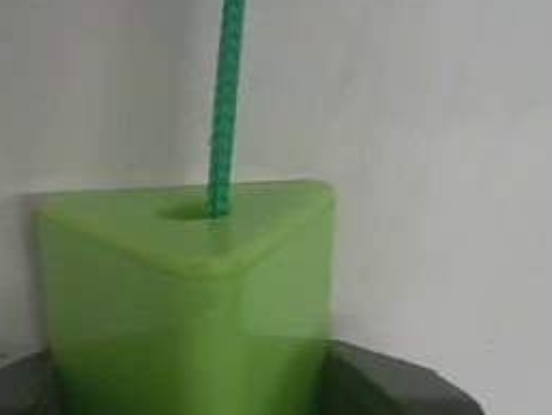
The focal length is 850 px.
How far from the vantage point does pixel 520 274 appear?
0.114 m

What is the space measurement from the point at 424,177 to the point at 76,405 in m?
0.050

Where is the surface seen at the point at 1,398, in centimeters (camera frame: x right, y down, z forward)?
(-2.6, 1.8, 7.5)

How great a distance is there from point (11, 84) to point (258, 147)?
29 millimetres

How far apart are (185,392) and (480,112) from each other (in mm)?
52

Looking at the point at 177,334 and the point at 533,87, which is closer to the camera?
the point at 177,334

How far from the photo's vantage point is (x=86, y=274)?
0.272 ft

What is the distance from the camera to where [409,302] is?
111mm

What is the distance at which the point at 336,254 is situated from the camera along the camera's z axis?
0.107m

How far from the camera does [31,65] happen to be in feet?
0.305

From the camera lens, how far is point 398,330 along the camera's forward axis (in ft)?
0.367

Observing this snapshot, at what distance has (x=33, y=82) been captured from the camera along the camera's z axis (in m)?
0.094

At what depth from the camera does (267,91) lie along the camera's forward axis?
0.329ft

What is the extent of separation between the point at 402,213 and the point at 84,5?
0.149ft

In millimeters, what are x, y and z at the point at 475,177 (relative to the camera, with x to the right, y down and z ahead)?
(24, -3, 109)

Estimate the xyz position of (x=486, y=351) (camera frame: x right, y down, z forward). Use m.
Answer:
(0.027, 0.019, 0.115)

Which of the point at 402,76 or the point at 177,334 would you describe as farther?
the point at 402,76

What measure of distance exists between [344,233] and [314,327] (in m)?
0.018

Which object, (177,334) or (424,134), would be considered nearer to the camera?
(177,334)

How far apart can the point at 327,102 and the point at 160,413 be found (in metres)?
0.042

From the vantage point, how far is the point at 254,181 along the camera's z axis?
10.2 centimetres
